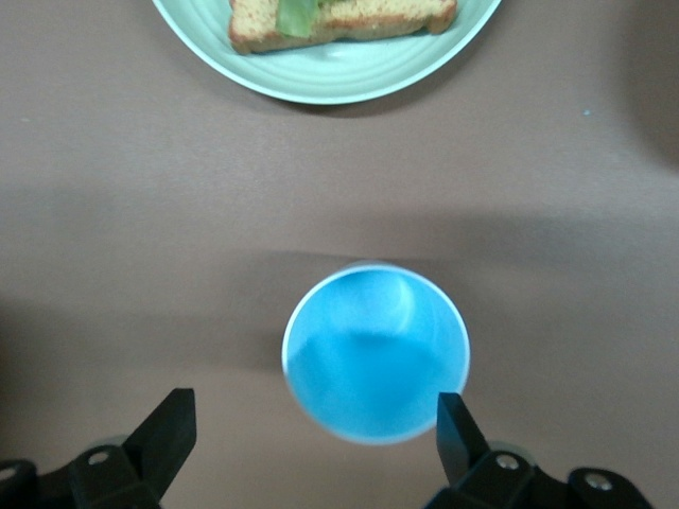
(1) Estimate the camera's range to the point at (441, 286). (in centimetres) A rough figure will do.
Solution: 25 cm from the camera.
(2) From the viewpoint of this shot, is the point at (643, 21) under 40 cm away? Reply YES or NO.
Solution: YES
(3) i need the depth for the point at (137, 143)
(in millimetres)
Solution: That's 239 mm.
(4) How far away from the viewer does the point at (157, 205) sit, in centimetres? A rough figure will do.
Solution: 24 cm.
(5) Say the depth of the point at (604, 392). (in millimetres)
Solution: I'd estimate 252 mm.
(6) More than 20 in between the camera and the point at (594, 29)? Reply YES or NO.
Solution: NO
